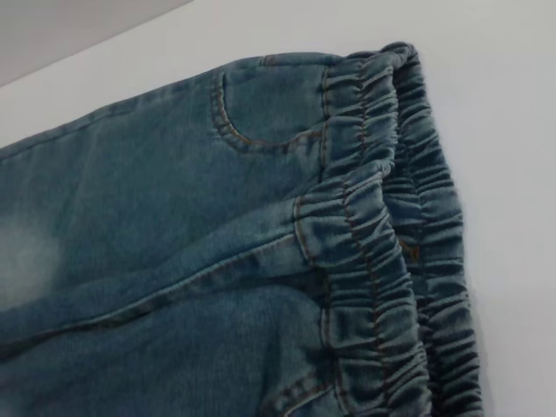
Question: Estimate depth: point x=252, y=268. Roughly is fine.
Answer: ~26 cm.

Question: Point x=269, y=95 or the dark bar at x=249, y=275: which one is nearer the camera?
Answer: Not in this picture.

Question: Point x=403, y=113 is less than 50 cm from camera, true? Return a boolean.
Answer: True

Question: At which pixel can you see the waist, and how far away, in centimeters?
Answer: x=381, y=261, 24 cm

